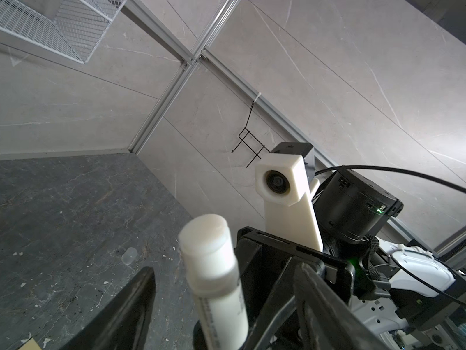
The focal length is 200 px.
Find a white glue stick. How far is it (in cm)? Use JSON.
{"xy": [204, 237], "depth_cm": 8.4}
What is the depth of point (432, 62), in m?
0.562
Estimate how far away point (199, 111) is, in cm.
77.3
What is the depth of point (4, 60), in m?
0.349
